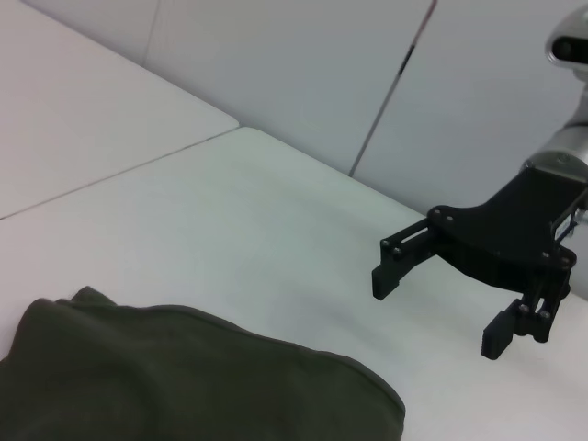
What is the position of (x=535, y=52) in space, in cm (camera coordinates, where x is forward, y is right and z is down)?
(68.3, 29.9, -20.7)

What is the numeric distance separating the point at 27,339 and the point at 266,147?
49.5 cm

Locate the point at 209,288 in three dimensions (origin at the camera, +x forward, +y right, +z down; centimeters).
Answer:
(47.8, -6.7, 5.5)

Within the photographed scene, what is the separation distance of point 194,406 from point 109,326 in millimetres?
85

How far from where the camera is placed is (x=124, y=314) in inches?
16.25

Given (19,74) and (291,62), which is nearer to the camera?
(19,74)

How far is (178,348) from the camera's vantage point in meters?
0.405

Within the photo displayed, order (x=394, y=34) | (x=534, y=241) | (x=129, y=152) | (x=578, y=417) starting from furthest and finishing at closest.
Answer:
1. (x=394, y=34)
2. (x=129, y=152)
3. (x=578, y=417)
4. (x=534, y=241)

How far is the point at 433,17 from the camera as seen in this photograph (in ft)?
2.337

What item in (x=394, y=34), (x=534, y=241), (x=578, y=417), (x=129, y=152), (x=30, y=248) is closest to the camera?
(x=534, y=241)

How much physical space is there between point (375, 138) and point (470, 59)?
0.161 meters

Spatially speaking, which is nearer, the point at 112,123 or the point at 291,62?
the point at 112,123

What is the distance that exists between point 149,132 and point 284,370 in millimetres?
392

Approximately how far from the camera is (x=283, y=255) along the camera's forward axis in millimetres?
566

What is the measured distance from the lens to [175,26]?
33.36 inches

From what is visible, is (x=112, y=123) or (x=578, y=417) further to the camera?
(x=112, y=123)

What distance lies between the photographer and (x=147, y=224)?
52.4 cm

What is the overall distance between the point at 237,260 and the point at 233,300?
0.204ft

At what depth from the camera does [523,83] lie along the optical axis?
701mm

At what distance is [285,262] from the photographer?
55.7cm

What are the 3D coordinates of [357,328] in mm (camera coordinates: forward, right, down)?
(509, 64, 95)

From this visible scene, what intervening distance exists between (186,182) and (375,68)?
31.6 centimetres

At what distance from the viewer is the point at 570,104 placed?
0.689 m
